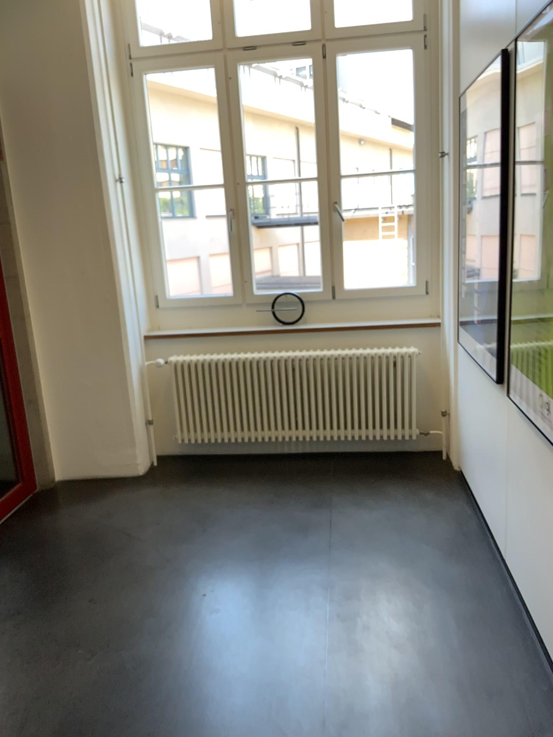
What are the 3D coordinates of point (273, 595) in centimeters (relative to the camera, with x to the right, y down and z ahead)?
(-1, 101, 263)

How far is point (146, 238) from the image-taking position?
4160mm

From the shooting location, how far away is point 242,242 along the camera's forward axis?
4141 millimetres

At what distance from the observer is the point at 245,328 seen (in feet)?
13.6

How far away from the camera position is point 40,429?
12.7ft

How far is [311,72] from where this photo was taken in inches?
153

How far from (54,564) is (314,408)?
183cm

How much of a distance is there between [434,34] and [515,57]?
1.81m

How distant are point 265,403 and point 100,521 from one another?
49.9 inches

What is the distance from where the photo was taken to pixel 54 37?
11.3ft

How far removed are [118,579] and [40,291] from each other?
1.86m

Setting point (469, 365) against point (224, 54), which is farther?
point (224, 54)

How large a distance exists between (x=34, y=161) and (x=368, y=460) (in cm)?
276

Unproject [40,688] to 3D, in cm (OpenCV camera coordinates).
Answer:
(-83, 116, 218)

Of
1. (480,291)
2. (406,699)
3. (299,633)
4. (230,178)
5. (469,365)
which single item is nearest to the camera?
(406,699)

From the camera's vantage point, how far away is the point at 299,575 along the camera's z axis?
2773 mm

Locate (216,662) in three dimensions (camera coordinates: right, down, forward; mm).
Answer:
(-217, 1103, 2250)

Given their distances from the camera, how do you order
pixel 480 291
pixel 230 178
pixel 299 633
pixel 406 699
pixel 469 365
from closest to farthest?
pixel 406 699 → pixel 299 633 → pixel 480 291 → pixel 469 365 → pixel 230 178

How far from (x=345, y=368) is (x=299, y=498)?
0.91 metres

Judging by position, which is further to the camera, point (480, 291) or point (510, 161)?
point (480, 291)

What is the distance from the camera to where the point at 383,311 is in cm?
412

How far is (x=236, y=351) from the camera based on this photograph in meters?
4.14

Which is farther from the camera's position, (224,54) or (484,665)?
(224,54)
